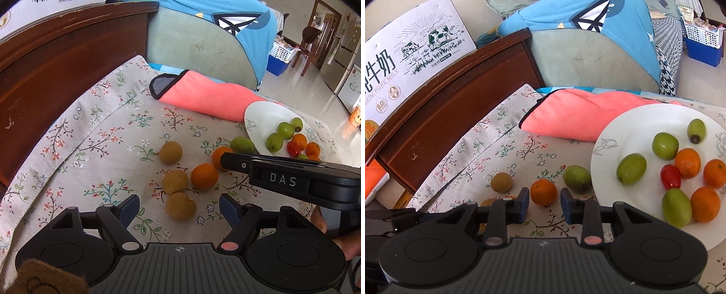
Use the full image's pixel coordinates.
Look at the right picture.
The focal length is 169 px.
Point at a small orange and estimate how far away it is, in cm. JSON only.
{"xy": [543, 191], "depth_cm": 17.7}
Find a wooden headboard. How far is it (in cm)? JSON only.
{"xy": [460, 106], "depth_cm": 32.2}
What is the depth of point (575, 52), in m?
0.332
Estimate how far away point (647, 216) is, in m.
0.068
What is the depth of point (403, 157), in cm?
25.9
